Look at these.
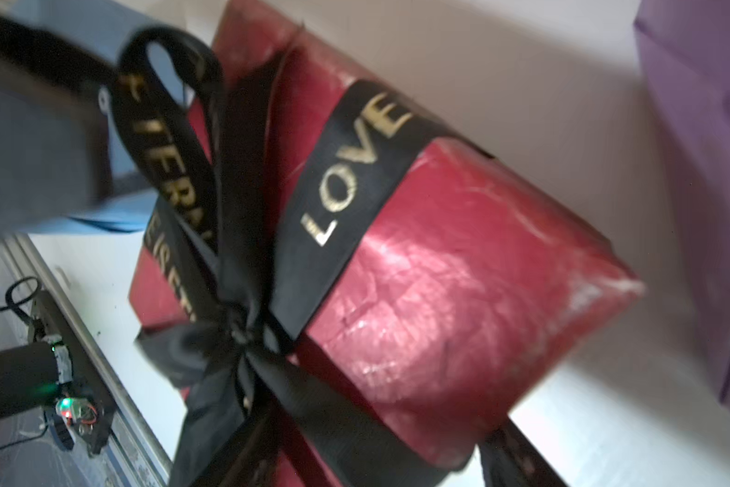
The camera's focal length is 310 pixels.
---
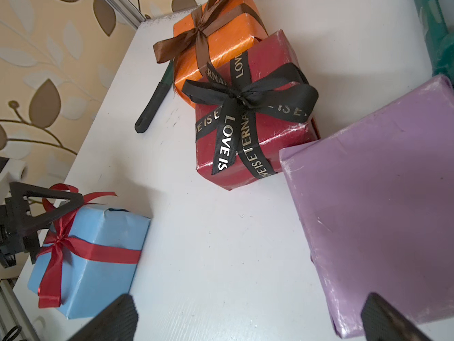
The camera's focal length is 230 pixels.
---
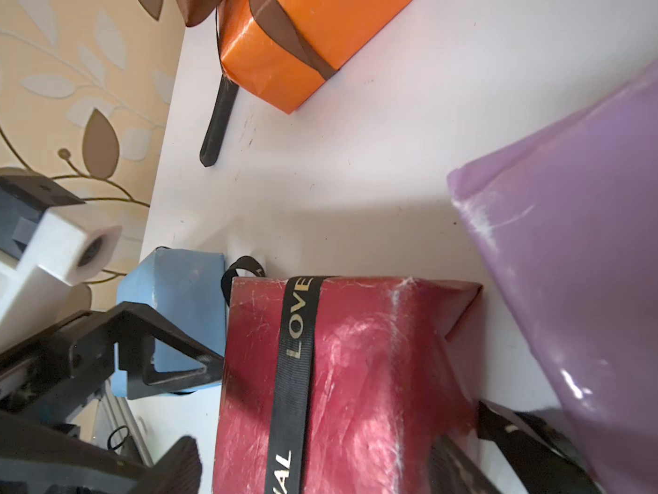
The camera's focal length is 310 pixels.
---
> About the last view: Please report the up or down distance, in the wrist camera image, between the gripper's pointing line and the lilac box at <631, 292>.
2.0 inches up
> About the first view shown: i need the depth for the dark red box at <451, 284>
2.7 inches
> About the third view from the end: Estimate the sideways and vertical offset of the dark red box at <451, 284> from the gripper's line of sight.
0.7 inches right, 2.0 inches up
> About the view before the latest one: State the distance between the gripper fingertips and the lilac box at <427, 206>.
5.3 inches
